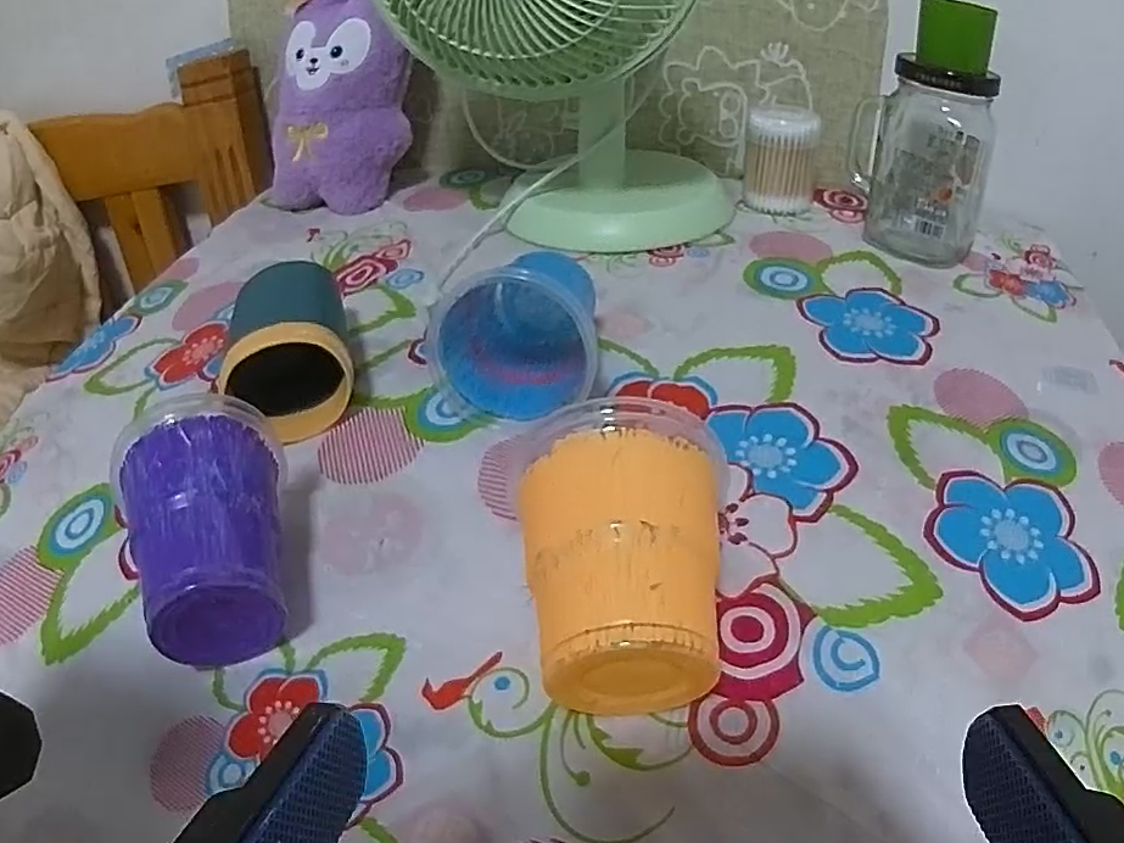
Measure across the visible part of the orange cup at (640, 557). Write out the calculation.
Physical size ≈ 6.0 cm
Edges: (523, 557), (721, 557)
Size in the image = 721 - 523 = 198 px
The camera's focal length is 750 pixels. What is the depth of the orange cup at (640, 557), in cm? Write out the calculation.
Depth = focal length × physical size / size in the image = 750 × 6.0 / 198 = 22.7 cm
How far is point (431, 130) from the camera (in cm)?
59.4
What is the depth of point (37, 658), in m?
0.231
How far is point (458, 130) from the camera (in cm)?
59.4
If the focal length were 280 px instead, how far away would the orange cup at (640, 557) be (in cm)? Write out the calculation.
Depth = focal length × physical size / size in the image = 280 × 6.0 / 198 = 8.5 cm
